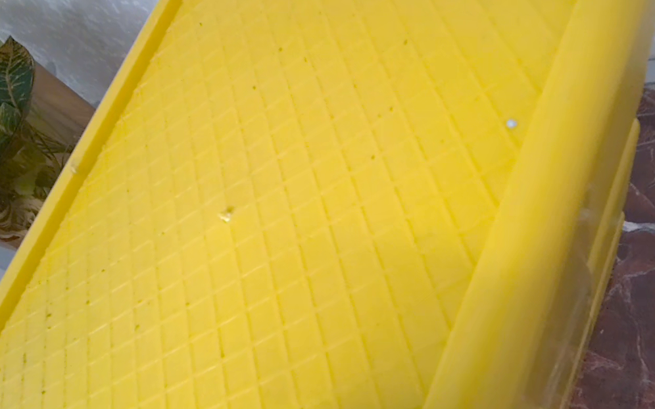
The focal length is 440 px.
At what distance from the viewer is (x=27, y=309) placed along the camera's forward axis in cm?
18.9

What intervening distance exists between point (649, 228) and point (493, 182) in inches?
9.41

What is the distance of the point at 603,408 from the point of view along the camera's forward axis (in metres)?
0.240

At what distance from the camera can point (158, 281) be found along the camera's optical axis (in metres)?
0.155

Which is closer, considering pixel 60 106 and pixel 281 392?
pixel 281 392

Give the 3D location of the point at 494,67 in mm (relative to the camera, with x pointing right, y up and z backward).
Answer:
(46, 34, -121)

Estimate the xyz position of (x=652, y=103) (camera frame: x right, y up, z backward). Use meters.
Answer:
(0.235, 0.067, -0.305)

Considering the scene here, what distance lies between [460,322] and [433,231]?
2.8 cm

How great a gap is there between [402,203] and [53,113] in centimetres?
41.9

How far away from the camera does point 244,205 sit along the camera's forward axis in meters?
0.149

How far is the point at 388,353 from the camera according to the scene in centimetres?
10.2

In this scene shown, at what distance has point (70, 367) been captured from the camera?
0.522ft

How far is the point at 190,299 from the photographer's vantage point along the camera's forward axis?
144 mm

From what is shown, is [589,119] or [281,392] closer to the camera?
[589,119]

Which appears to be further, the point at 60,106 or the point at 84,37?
the point at 84,37

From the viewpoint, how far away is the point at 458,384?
0.079 m

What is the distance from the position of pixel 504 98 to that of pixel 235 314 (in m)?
0.093
